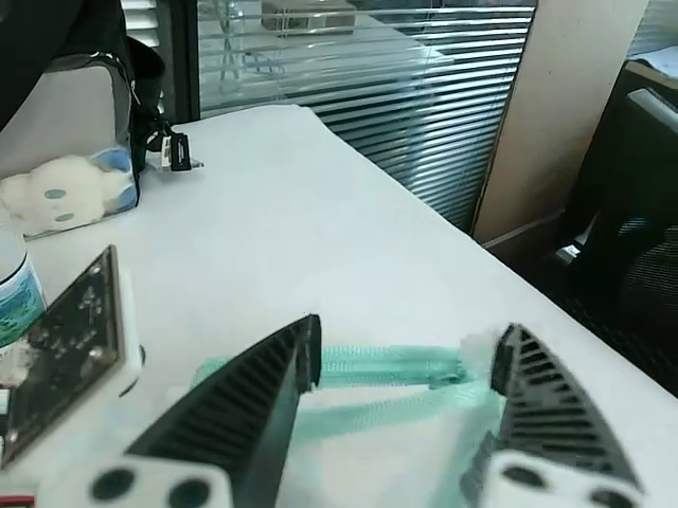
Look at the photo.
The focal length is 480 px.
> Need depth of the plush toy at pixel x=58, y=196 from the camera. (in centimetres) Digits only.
44.5
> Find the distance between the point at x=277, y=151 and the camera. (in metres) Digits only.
0.649
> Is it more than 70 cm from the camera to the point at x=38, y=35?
no
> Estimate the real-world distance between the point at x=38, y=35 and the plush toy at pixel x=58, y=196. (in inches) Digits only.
5.6
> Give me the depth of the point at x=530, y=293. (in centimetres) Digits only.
51.4
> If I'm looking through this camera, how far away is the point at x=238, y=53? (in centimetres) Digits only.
70.3
